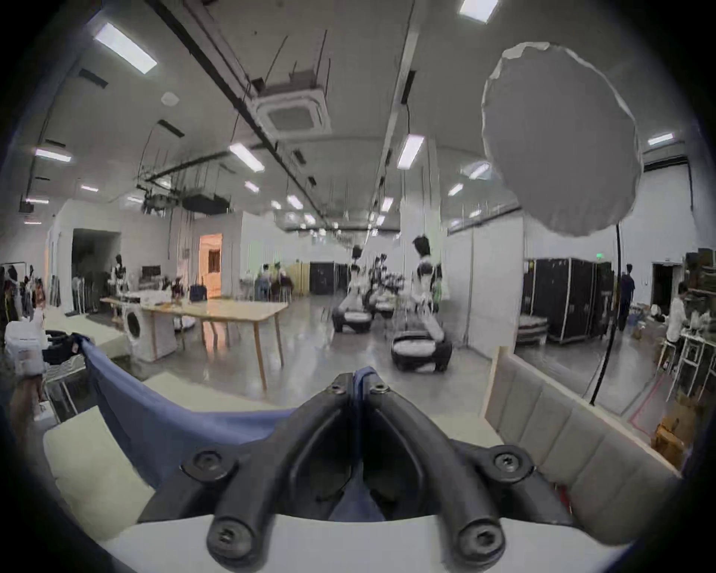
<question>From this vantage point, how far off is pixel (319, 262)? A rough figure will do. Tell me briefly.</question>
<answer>The camera is separated from pixel (319, 262) by 806 cm.</answer>
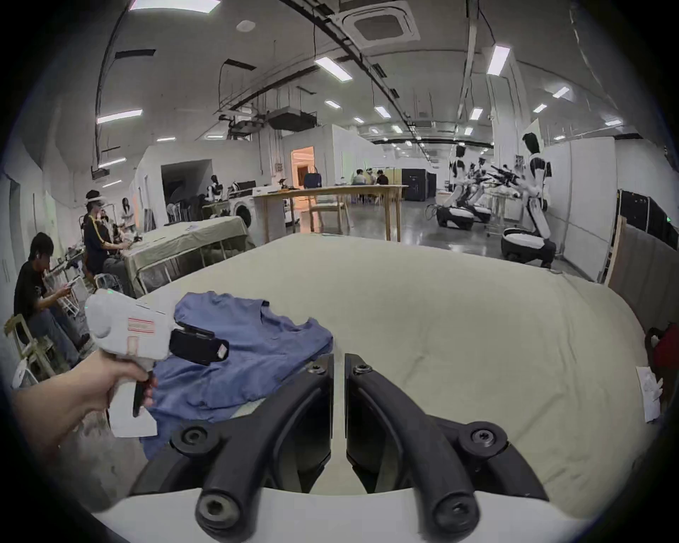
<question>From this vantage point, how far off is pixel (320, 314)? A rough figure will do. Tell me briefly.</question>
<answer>The camera is separated from pixel (320, 314) by 48 cm.</answer>
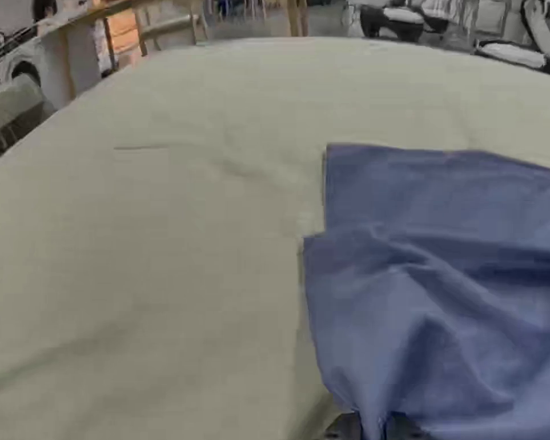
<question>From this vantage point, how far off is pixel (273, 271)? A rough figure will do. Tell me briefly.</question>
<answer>The camera is separated from pixel (273, 271) by 23 cm.</answer>
